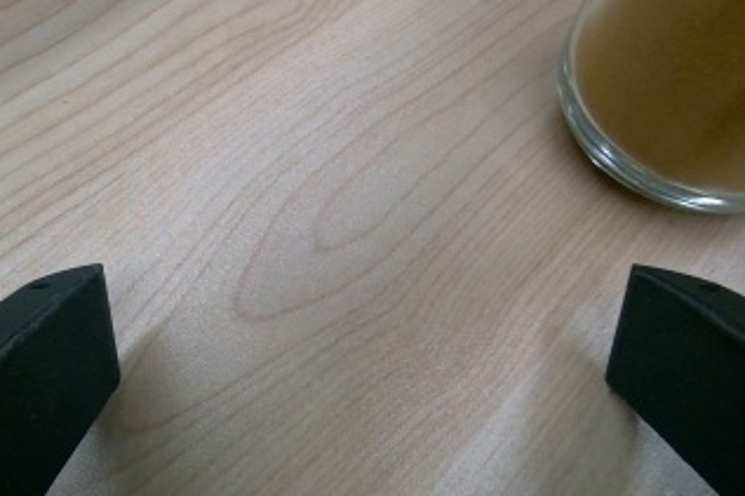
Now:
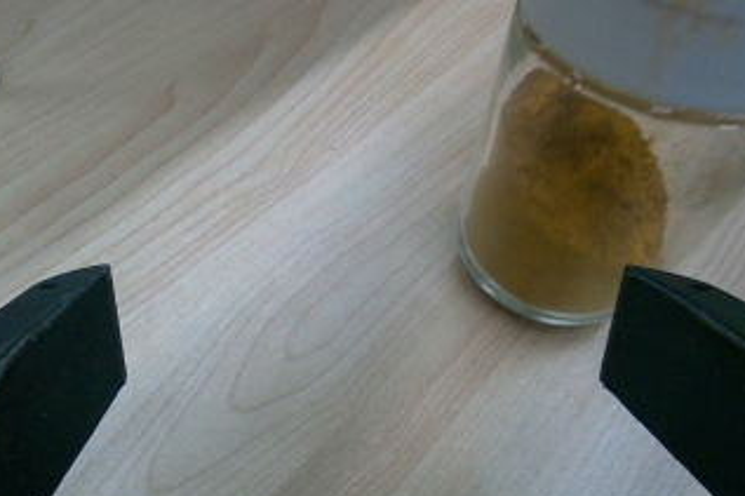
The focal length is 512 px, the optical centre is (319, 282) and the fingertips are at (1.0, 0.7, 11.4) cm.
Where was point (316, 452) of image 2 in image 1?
[359, 379]
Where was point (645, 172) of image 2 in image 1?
out of view
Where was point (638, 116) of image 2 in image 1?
out of view
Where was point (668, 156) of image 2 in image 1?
out of view
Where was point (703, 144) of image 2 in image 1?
out of view
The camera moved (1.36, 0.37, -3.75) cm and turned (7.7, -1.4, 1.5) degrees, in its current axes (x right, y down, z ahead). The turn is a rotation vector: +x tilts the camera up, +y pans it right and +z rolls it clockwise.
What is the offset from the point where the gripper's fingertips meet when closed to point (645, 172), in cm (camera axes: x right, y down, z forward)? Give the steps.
Match in image 1: out of view, so can't triangulate
Estimated depth ≈ 13.8 cm
Right of the camera = (x − centre x) × depth / focal length = (645 − 319) × 13.8 / 512 = 8.8 cm
Down from the camera = (y − centre y) × depth / focal length = (172 − 282) × 13.8 / 512 = -3.0 cm
From the fingertips = (right, down, depth) − fingertips = (8.8, -3.0, 13.8) − (1.0, 0.7, 11.4) = (7.8, -3.7, 2.4) cm
Between the fingers? no
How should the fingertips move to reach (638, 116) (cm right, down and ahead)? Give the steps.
Match in image 1: out of view, so can't triangulate
Estimated depth ≈ 12.8 cm
Right of the camera = (x − centre x) × depth / focal length = (638 − 319) × 12.8 / 512 = 8.0 cm
Down from the camera = (y − centre y) × depth / focal length = (116 − 282) × 12.8 / 512 = -4.2 cm
From the fingertips = (right, down, depth) − fingertips = (8.0, -4.2, 12.8) − (1.0, 0.7, 11.4) = (7.0, -4.9, 1.4) cm
Between the fingers? no
